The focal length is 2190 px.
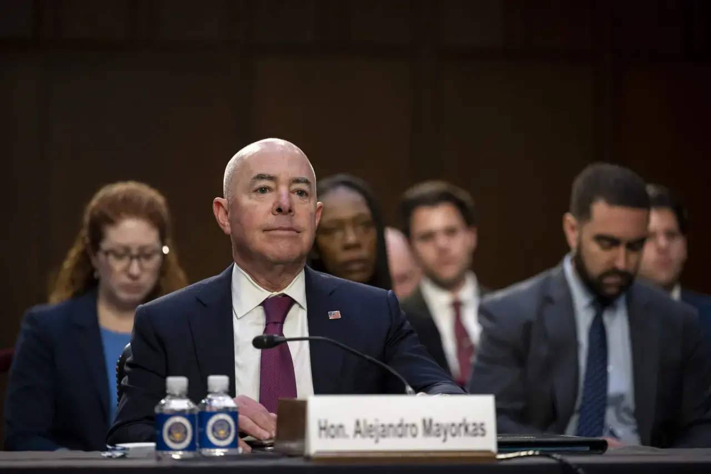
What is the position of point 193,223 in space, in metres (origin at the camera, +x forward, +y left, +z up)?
(13.78, 1.02, 0.09)

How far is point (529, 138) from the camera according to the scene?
14187 mm

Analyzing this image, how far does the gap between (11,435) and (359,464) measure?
404cm

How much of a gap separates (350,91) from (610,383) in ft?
20.5

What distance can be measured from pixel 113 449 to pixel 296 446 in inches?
23.4

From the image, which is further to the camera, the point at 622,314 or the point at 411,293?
the point at 411,293

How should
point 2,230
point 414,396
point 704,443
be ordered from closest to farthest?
point 414,396, point 704,443, point 2,230

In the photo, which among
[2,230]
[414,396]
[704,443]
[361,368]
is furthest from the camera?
[2,230]

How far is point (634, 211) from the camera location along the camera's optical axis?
816 centimetres

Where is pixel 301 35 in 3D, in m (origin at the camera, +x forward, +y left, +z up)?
(13.85, 0.34, 1.27)

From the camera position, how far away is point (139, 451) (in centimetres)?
439

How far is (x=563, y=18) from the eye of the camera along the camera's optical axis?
1412 centimetres

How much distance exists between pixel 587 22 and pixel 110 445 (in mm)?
9345

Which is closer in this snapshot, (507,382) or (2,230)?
(507,382)

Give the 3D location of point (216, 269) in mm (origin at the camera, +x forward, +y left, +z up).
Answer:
(13820, 875, -203)

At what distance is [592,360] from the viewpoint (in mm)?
8008

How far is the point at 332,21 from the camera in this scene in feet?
45.6

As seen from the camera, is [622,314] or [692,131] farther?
[692,131]

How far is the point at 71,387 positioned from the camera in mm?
7961

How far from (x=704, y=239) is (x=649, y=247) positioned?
324cm

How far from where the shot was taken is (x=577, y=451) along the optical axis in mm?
4391

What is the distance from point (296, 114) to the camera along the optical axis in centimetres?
1391

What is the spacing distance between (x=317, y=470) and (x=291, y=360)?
1.68m
